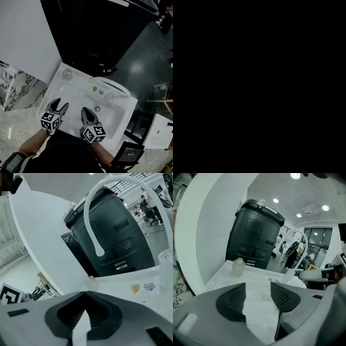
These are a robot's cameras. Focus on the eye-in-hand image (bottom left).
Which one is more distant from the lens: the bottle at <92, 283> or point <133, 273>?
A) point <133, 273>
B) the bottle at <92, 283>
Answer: B
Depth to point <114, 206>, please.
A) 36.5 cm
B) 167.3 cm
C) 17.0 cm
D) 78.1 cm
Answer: A
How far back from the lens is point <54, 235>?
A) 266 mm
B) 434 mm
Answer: B
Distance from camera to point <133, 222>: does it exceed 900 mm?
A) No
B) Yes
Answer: A
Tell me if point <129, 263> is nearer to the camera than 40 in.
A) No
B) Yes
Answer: B
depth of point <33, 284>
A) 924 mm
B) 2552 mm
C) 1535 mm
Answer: B
